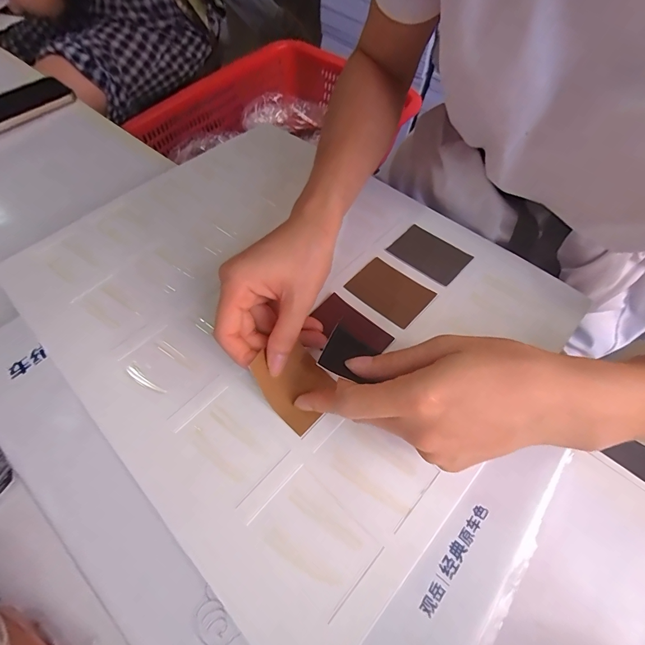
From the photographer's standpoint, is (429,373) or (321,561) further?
(321,561)

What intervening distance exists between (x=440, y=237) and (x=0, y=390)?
404 millimetres

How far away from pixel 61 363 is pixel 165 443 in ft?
0.397

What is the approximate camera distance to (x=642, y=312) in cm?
37.1

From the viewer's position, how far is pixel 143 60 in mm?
741

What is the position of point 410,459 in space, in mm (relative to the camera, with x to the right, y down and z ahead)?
(60, 94, 241)

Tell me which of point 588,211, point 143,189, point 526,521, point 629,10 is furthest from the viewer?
point 143,189

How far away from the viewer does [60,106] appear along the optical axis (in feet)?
1.718

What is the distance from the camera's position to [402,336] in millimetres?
291

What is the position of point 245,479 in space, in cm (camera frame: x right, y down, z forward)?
(-5.2, 10.6, 23.8)

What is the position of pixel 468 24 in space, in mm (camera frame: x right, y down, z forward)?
(92, -187, 221)

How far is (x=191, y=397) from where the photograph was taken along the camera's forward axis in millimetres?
269

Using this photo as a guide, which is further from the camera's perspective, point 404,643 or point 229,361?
point 229,361

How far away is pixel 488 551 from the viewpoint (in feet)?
0.706

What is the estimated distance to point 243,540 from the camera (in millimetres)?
219

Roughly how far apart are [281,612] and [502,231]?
0.345m

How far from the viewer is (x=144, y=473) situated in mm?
243

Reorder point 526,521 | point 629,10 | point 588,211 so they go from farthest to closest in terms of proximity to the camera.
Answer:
point 588,211 → point 526,521 → point 629,10

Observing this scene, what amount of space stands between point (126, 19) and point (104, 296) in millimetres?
741

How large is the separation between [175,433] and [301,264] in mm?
152

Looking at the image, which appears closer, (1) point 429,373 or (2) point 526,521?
(1) point 429,373

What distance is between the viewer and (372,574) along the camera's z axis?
0.209m

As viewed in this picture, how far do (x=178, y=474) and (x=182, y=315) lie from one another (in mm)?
134
